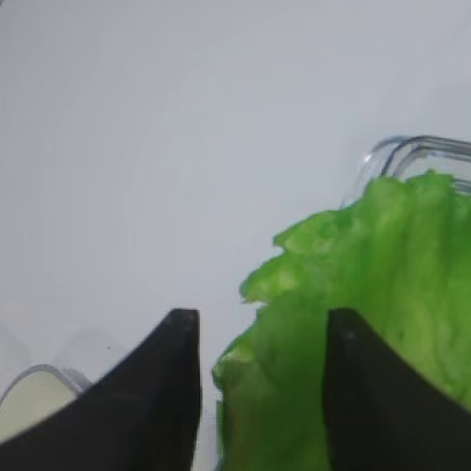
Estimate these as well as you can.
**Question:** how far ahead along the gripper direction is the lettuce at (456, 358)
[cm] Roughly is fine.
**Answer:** The lettuce at (456, 358): 3 cm.

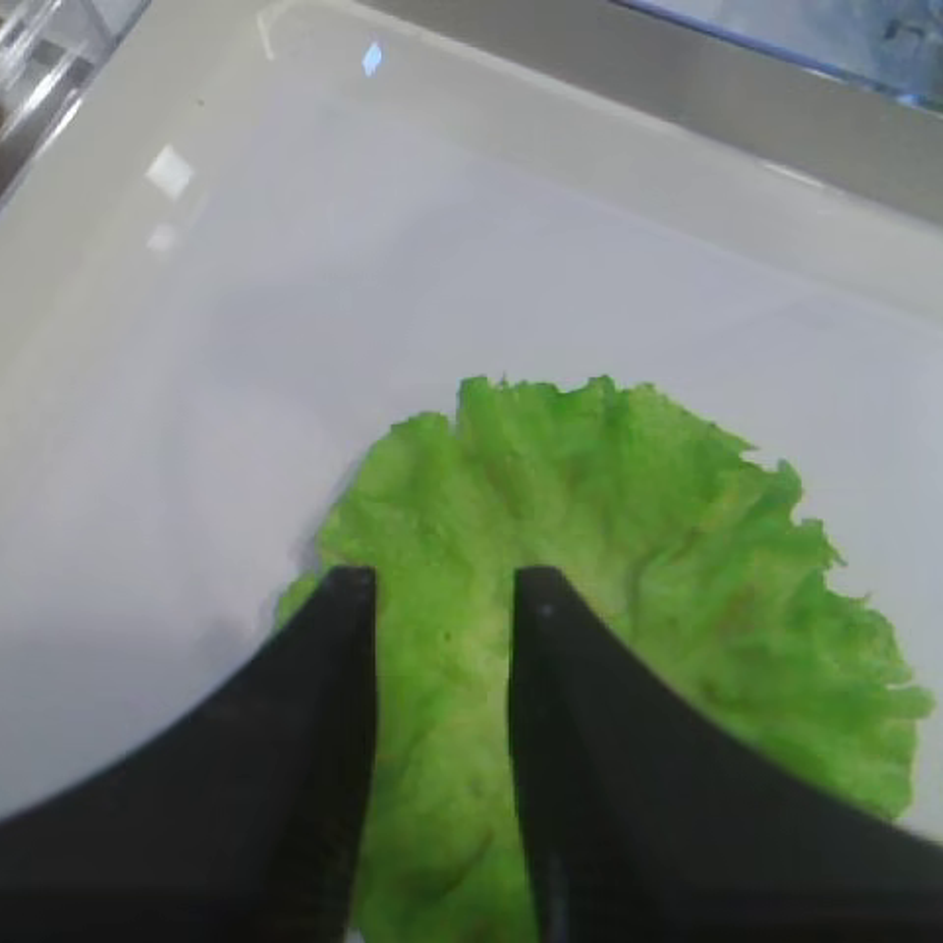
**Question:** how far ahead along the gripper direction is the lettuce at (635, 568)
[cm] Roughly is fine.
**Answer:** The lettuce at (635, 568): 8 cm.

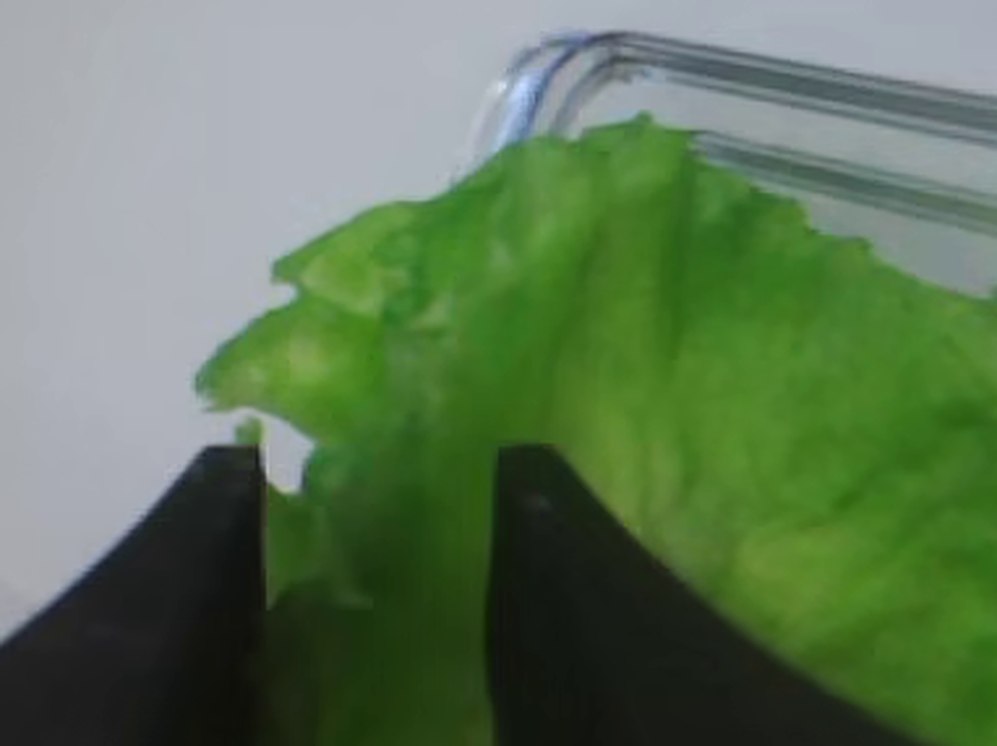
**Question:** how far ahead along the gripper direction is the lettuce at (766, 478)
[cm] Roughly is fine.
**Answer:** The lettuce at (766, 478): 2 cm.

